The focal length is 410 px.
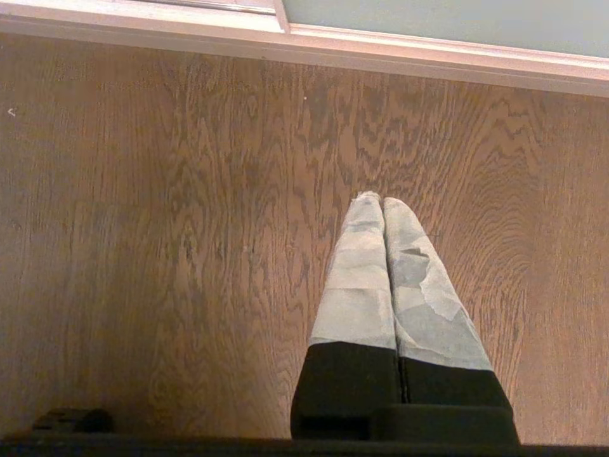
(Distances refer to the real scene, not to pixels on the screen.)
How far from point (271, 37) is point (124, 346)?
1.499 ft

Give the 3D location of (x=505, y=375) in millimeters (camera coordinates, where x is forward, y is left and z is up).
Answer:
(554, -285, -209)

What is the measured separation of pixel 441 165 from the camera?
55.0cm

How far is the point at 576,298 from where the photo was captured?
547 millimetres

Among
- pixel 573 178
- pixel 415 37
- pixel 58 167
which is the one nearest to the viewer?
pixel 415 37

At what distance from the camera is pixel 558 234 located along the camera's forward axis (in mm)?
544

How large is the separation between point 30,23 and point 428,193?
575 millimetres

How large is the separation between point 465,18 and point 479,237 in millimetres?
280

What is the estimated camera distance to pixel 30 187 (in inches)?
23.31

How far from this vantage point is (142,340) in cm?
58.6

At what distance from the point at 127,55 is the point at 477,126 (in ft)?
1.606

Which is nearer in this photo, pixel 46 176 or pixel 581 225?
pixel 581 225

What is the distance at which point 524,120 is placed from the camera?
541 millimetres

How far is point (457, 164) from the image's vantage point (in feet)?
1.799

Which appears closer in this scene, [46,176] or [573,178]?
[573,178]

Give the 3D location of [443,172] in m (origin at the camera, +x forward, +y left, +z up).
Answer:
(0.550, -0.192, 0.077)

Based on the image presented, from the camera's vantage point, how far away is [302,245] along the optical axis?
0.566 m

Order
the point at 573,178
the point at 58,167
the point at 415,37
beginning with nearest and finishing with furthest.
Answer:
the point at 415,37 → the point at 573,178 → the point at 58,167

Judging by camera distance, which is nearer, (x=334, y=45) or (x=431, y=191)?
(x=334, y=45)

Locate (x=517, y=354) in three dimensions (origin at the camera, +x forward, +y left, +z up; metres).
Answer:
(0.554, -0.303, -0.179)

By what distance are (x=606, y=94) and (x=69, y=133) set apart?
0.739 m

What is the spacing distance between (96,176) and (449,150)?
0.486 metres

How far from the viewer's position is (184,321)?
1.907ft
